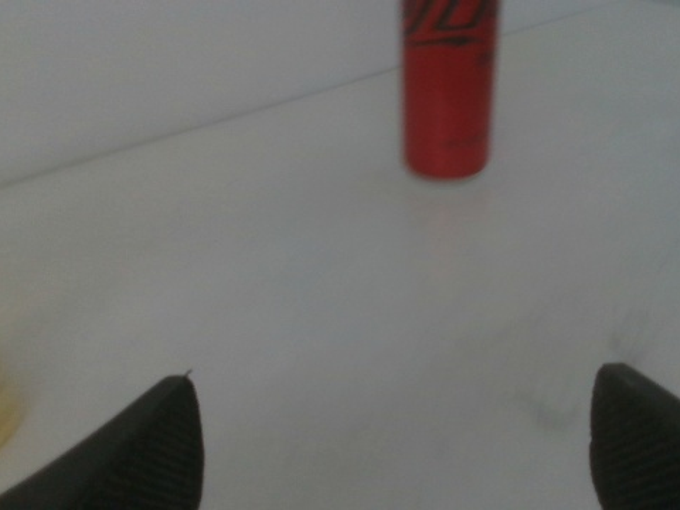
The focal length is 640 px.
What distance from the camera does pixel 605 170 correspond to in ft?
1.300

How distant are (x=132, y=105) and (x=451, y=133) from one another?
250mm

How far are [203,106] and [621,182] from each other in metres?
0.319

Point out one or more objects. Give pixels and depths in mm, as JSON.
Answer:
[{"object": "can", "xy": [448, 85], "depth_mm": 360}]

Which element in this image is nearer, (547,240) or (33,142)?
(547,240)

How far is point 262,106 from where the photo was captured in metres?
0.544

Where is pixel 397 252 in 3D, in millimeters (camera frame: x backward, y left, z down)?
(-346, -31, -1)

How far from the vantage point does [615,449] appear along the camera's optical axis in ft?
0.342

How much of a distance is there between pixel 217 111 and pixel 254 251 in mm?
208

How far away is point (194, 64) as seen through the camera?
0.497 meters

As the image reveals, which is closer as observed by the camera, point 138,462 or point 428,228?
point 138,462

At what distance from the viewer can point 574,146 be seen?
427 millimetres

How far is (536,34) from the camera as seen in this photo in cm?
62.4

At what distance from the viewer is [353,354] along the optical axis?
28.5 centimetres

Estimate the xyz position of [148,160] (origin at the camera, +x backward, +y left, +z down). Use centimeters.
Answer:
(-46.6, 13.6, -6.7)

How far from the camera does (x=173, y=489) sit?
0.107 meters

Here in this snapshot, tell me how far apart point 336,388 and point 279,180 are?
0.630ft

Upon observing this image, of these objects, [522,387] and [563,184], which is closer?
[522,387]
